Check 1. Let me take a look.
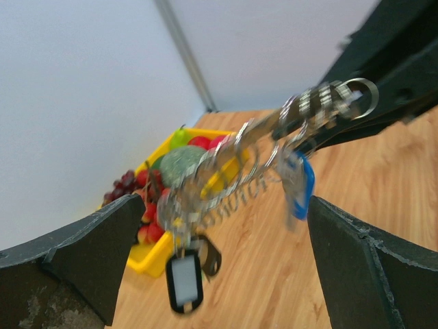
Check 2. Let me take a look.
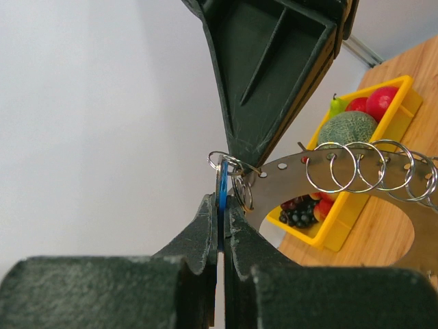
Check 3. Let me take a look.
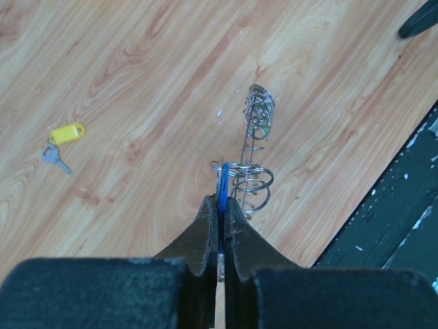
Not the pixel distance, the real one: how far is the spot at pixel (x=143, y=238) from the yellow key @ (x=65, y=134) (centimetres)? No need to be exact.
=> 18 cm
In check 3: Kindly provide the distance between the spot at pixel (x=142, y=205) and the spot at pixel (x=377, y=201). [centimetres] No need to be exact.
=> 30 cm
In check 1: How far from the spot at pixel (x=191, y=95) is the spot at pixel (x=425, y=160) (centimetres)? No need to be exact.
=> 68 cm
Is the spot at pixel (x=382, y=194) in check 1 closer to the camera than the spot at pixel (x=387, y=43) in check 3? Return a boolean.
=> false
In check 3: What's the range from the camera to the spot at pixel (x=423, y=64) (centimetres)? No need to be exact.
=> 37 cm
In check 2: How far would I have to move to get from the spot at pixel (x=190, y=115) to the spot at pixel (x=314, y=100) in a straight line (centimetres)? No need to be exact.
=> 36 cm
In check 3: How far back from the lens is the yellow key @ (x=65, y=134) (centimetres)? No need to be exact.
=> 41 cm
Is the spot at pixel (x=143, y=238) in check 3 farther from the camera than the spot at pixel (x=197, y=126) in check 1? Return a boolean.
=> false
